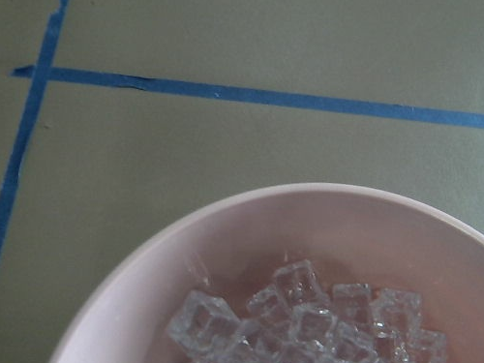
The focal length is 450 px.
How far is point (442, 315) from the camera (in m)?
0.207
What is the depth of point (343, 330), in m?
0.210
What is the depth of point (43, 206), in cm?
26.3
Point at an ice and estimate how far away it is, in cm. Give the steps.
Location: (204, 322)
Endpoints: (186, 351), (221, 298)
Size in pixels = √((221 - 186)² + (351 - 298)²) = 64 px
Real size ≈ 2.9 cm
Distance from the camera = focal length · real size / size in pixels = 450 · 2.9 / 64 = 20.4 cm
